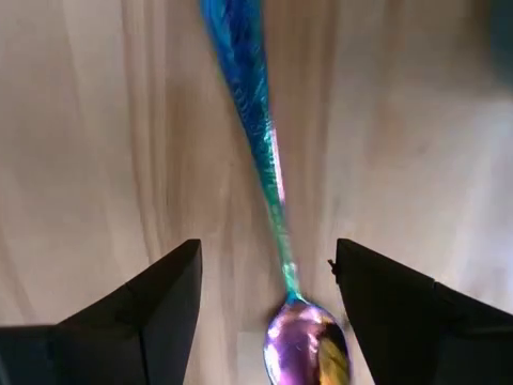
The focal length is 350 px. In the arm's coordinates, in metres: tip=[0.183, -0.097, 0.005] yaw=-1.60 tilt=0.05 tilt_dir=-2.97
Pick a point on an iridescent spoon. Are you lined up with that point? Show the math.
Iridescent spoon: pixel (268, 183)
Spot straight below the gripper: (270, 228)
Gap right in the image ≈ -0.002 m
Gap up in the image ≈ 0.018 m
Image right, in the arm's axes = (cos(yaw), sin(yaw)) = (cos(-1.60), sin(-1.60)) = (-0.029, -1.000)
Image up, in the arm's axes = (-sin(yaw), cos(yaw)) = (1.000, -0.029)
Move = gap right × image right + gap up × image up = -0.002 × (-0.029, -1.000) + 0.018 × (1.000, -0.029) = (0.018, 0.001) m
Goal = tip + move = (0.183, -0.097) + (0.018, 0.001) = (0.201, -0.096) m
Length of the move = √(0.018² + 0.001²) = 0.018 m
Lined up (within 0.02 m)? 0.018 < 0.02, so yes
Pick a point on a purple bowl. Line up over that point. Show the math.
Purple bowl: pixel (302, 344)
Spot straight below the gripper: (270, 228)
Gap right in the image ≈ 0.013 m
Gap up in the image ≈ -0.047 m
Image right, in the arm's axes = (cos(yaw), sin(yaw)) = (cos(-1.60), sin(-1.60)) = (-0.029, -1.000)
Image up, in the arm's axes = (-sin(yaw), cos(yaw)) = (1.000, -0.029)
Move = gap right × image right + gap up × image up = 0.013 × (-0.029, -1.000) + (-0.047) × (1.000, -0.029) = (-0.047, -0.012) m
Goal = tip + move = (0.183, -0.097) + (-0.047, -0.012) = (0.136, -0.109) m
Length of the move = √((-0.047)² + (-0.012)²) = 0.049 m
Lined up before the move (within 0.02 m)? 0.049 ≥ 0.02, so no
